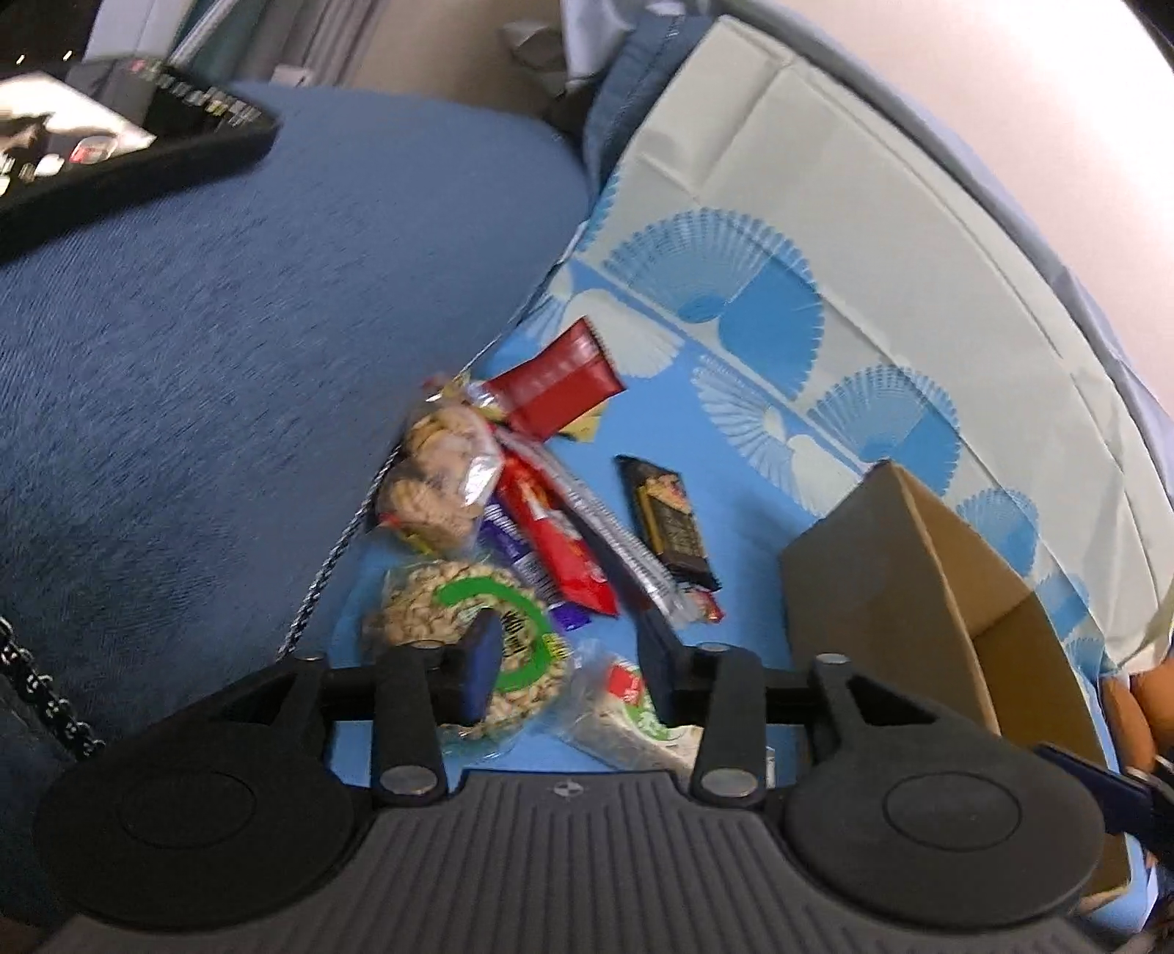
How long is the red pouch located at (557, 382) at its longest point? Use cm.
7.9 cm end to end.
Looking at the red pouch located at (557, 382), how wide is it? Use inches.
The red pouch located at (557, 382): about 2.0 in.
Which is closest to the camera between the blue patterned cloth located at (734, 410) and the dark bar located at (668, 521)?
It's the dark bar.
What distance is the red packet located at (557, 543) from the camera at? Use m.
That's 0.280 m.
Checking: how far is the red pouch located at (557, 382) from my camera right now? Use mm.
I'd say 360 mm.
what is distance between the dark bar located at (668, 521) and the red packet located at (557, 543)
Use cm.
Approximately 11.6 cm.
